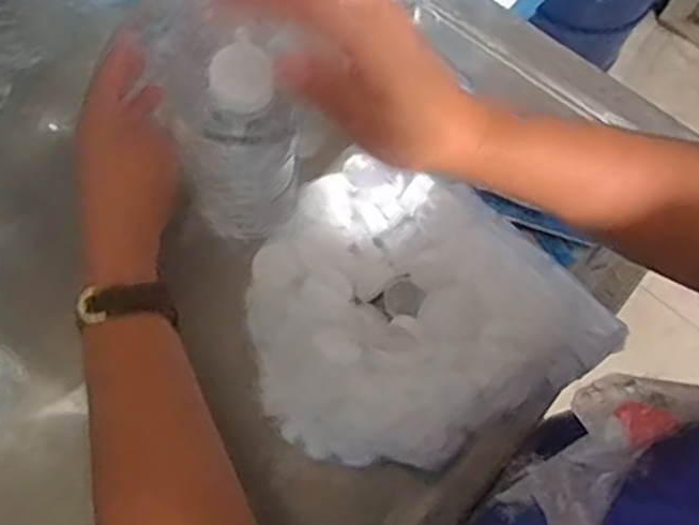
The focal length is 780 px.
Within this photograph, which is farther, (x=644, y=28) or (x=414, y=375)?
(x=644, y=28)

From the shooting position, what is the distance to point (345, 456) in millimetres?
499

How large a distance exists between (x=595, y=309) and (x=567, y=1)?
92.4cm

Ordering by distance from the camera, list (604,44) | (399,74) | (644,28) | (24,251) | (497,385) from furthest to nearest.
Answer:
1. (644,28)
2. (604,44)
3. (24,251)
4. (497,385)
5. (399,74)

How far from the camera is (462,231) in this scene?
0.51 m

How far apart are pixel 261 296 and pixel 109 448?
0.17 meters

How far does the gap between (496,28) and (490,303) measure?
0.24 metres

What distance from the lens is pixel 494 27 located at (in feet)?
2.01

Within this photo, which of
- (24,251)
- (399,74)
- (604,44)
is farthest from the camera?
(604,44)

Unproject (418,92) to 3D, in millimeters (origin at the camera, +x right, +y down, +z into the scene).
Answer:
(32, -80, 371)

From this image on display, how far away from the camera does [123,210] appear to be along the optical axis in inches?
17.01

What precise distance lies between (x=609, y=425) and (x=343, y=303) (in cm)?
20.1

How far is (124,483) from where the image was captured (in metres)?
0.36

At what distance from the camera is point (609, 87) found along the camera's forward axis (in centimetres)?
60.8

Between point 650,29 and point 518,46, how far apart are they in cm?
112.1

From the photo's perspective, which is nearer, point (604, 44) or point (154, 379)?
point (154, 379)

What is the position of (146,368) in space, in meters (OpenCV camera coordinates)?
(-0.103, 0.053, 0.393)

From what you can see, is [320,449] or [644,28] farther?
[644,28]

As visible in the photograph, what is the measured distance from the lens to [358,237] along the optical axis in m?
0.54

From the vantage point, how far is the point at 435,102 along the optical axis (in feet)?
1.22

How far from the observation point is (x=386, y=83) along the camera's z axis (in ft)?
1.21

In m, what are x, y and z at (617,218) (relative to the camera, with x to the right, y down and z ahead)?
(0.133, -0.022, 0.395)

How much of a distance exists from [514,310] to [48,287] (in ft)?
1.17
